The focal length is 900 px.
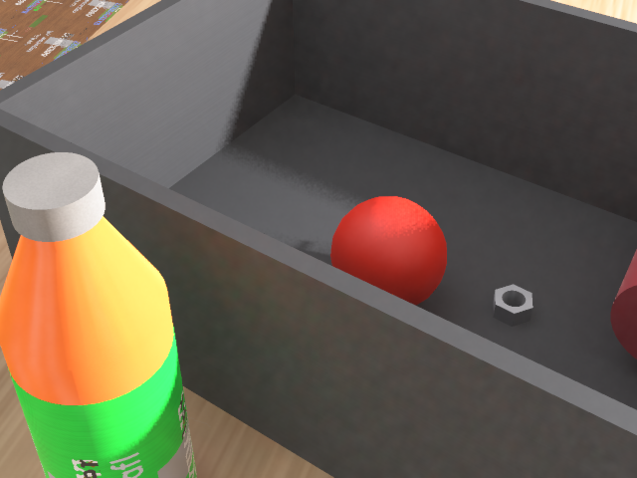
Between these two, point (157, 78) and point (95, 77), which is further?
point (157, 78)

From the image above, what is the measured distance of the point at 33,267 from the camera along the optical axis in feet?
0.948

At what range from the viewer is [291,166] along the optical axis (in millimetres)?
591

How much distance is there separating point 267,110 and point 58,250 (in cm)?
36.5

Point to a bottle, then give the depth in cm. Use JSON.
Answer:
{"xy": [89, 333], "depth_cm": 29.5}

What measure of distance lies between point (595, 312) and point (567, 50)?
0.480 ft

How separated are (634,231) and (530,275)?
0.253ft

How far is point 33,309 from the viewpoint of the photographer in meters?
0.293

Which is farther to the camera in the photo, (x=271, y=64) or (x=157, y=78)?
(x=271, y=64)

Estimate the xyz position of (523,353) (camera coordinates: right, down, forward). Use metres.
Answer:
(0.105, 0.058, 0.468)

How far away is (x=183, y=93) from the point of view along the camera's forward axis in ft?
1.806

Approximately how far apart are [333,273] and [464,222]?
0.221 metres

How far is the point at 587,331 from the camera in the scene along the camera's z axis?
1.574 ft

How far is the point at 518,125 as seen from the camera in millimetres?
559

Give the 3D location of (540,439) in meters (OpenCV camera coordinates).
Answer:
(0.077, 0.069, 0.315)

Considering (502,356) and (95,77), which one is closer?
(502,356)

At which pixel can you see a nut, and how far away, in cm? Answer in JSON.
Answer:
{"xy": [516, 299], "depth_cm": 49.2}

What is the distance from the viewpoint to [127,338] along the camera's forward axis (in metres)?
0.301

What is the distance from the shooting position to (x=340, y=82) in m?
0.625
